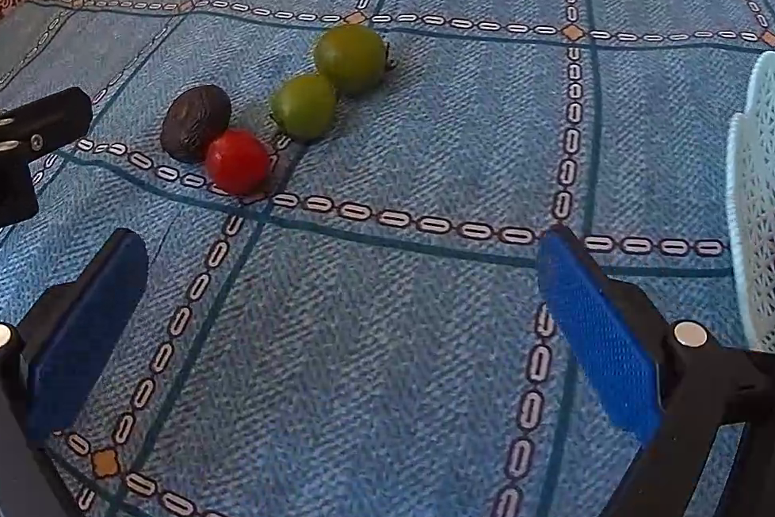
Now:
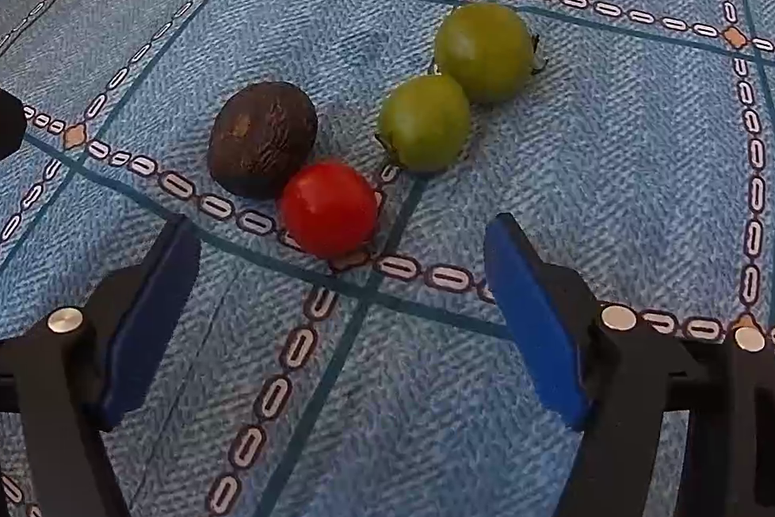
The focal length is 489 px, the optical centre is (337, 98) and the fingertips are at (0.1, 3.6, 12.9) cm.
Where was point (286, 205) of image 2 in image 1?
[208, 163]
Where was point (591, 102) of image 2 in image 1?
[435, 88]
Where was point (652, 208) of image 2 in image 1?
[473, 153]
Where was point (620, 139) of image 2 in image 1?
[455, 111]
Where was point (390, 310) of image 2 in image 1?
[278, 226]
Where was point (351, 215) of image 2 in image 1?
[247, 163]
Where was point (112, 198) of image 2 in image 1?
[96, 171]
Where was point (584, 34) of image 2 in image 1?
[438, 43]
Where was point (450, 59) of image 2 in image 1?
[324, 65]
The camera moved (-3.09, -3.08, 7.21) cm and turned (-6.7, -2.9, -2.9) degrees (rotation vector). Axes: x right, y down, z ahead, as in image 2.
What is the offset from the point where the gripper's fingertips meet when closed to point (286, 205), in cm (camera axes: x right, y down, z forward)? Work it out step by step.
Match in image 1: (208, 163)
Lens distortion: small
Without the rotation = (208, 163) rotated by (6.7, 2.9, 2.9) degrees = (233, 99)
Shift in y = 99 - 205 = -106 px
Pixels from centre = 99 - 98 = 1 px
Depth = (focal length * move down - pixels from centre * move ahead) / shift = (489 * (-3.08) - 1 * 7.21) / (-106) = (-1506.12 - 7.21) / (-106) = -1513.33 / (-106) = 14.3 cm
Right of the camera = (x - centre x) * depth / focal length = (286 - 337) * 14.3 / 489 = -1.5 cm
Down from the camera = (y - centre y) * depth / focal length = (205 - 98) * 14.3 / 489 = 3.1 cm
Offset = (right, down, depth) - fingertips = (-1.5, 3.1, 14.3) - (0.1, 3.6, 12.9) = (-1.6, -0.5, 1.4) cm
Is that point where the fingertips would close? maybe
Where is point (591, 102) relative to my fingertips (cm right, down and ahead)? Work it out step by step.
Match in image 1: (435, 88)
Lens distortion: too large to triangulate
Depth by eye ≈ 15.8 cm
Right of the camera ≈ 9.1 cm
Down from the camera ≈ 0.2 cm
Offset = (right, down, depth) - fingertips = (9.1, 0.2, 15.8) - (0.1, 3.6, 12.9) = (9.0, -3.4, 2.9) cm
Is that point where the fingertips would close? no
